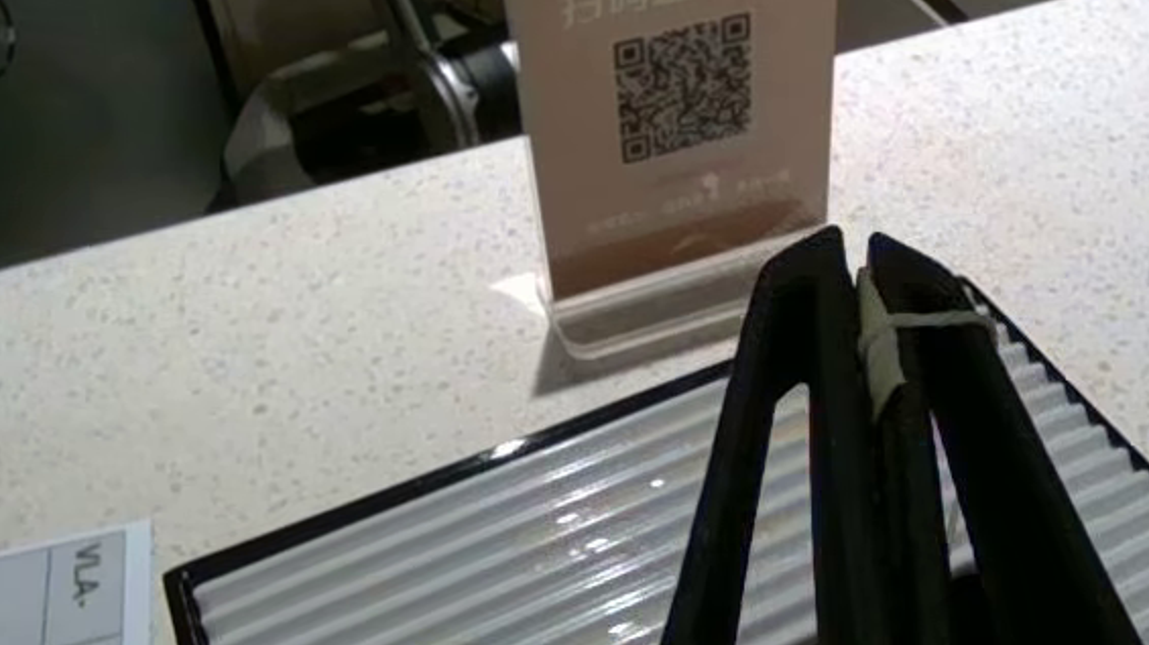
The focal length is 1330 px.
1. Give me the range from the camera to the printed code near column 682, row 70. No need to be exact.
approximately 15 in
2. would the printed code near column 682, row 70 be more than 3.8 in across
no
